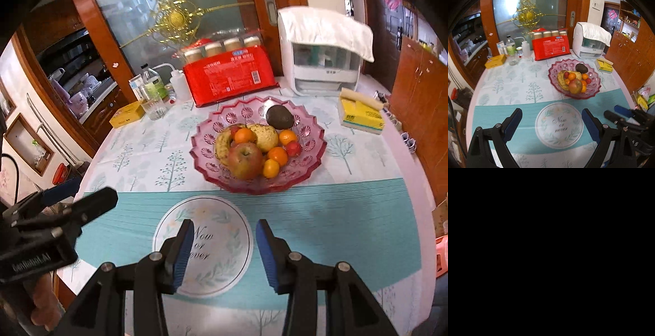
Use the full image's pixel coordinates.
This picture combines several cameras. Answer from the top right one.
- Distance, the spot at pixel (569, 140) to the red package at pixel (551, 47) in centimeters?
= 55.4
- Now find how far the spot at pixel (571, 27) is from the spot at pixel (533, 91). (in centimeters)
= 62.0
- Is it more than 100 cm from the camera to the red package at pixel (551, 47)?
= nope
- What's the range from the camera to the spot at pixel (533, 91) in centimeters?
= 39.5
- What's farther from the viewpoint: the spot at pixel (501, 50) or the spot at pixel (569, 141)?
= spot at pixel (501, 50)
- Camera-wise, the spot at pixel (602, 84) or the spot at pixel (510, 122), which is closer?
= spot at pixel (510, 122)
- What's the distance from my viewpoint to the spot at pixel (571, 27) in centimeters?
= 52.3
